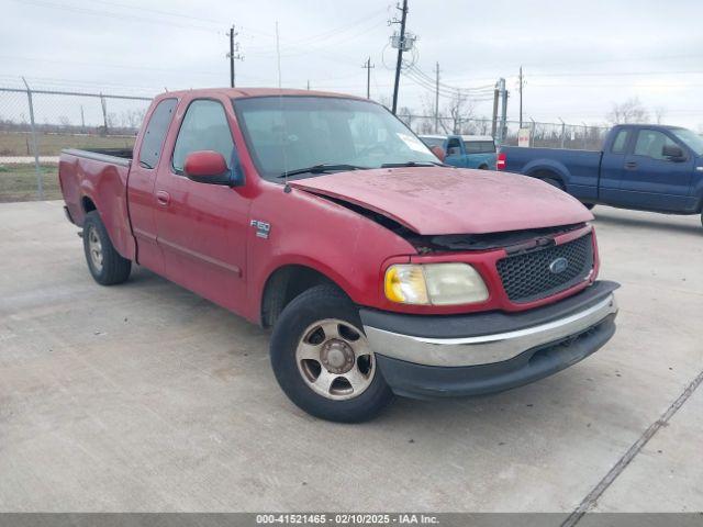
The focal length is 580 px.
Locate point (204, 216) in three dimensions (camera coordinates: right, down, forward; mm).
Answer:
(-993, -316, 3945)

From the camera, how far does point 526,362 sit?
9.27 ft

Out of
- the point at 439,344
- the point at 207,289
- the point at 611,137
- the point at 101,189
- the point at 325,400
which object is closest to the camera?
the point at 439,344

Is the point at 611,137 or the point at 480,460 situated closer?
the point at 480,460

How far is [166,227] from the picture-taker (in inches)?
174

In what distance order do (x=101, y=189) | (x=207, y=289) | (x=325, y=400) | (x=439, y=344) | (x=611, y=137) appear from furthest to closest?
(x=611, y=137), (x=101, y=189), (x=207, y=289), (x=325, y=400), (x=439, y=344)

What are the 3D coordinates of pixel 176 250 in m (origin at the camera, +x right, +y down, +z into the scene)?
(-1.31, -0.09, 4.37)

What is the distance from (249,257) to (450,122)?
79.2 feet

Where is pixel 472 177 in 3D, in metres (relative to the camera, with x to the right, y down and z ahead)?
(0.79, -0.56, 3.79)

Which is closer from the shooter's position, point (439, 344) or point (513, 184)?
point (439, 344)

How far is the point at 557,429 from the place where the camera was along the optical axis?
3.21 metres

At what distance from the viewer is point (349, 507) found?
101 inches

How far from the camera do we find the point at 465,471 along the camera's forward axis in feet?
9.27

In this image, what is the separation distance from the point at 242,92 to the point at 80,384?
2245mm

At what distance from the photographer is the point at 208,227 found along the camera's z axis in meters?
3.92

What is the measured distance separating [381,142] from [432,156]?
1.54 feet

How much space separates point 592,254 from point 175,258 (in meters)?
2.95

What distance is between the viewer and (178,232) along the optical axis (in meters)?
4.27

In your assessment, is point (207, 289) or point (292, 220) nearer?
point (292, 220)

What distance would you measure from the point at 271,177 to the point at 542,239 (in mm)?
1634

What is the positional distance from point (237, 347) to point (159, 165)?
1.55 metres

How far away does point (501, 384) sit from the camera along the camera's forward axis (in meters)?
2.75

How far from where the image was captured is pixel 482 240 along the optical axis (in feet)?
9.47
